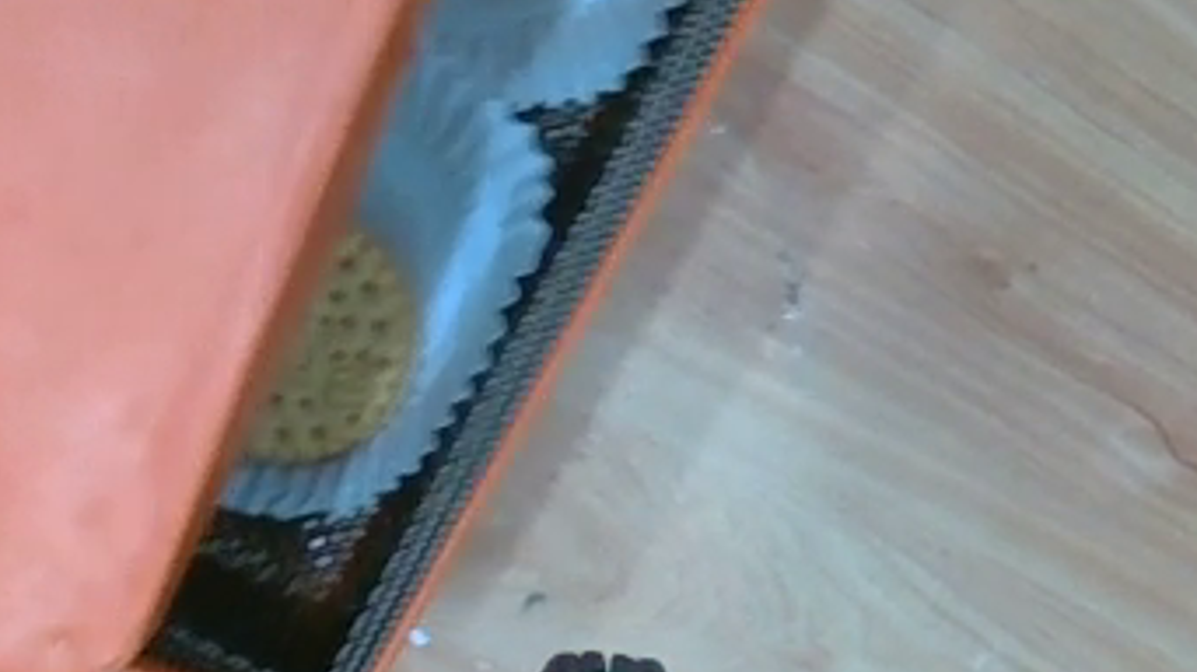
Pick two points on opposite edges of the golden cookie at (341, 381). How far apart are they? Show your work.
Actual size ≈ 4.2 cm
Endpoints: (303, 464), (395, 268)
Apparent size = √((395 - 303)² + (464 - 268)²) = 217 px
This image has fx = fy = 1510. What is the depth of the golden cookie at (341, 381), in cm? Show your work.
Distance from the camera = focal length · actual size / apparent size = 1510 · 4.2 / 217 = 29.2 cm
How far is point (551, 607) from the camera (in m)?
0.316
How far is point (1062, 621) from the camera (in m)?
0.330
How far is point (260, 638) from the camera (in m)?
0.284
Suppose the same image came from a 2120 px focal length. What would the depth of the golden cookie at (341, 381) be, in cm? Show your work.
Distance from the camera = focal length · actual size / apparent size = 2120 · 4.2 / 217 = 41.0 cm
